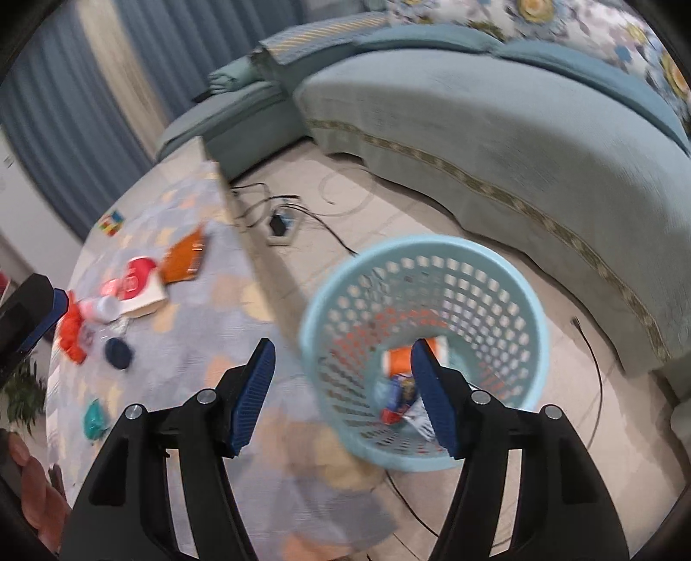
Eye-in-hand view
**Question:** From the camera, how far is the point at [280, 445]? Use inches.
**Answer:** Around 6.3 in.

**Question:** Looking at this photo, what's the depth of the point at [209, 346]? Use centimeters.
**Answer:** 22.6 cm from the camera.

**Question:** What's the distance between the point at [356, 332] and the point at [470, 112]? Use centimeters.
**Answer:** 47.9 cm

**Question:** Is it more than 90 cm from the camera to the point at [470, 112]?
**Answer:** nope

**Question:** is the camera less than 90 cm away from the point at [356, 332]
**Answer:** yep

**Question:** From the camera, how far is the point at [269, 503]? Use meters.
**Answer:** About 0.134 m from the camera.

